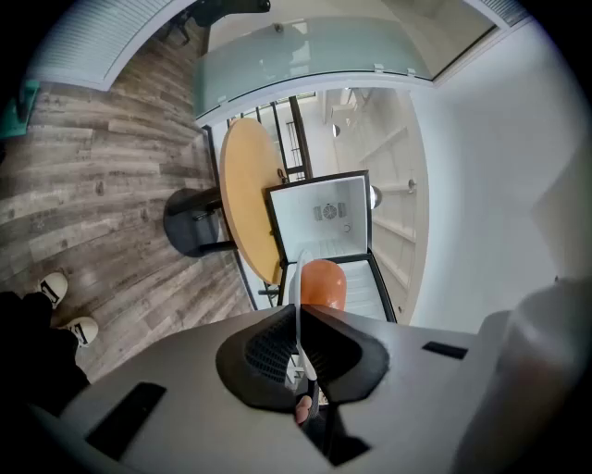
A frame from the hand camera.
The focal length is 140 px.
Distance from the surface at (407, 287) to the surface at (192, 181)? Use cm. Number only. 505
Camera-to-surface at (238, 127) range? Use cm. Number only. 45
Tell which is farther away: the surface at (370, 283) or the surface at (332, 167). surface at (332, 167)
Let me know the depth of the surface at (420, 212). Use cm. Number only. 135
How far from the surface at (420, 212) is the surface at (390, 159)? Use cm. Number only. 305
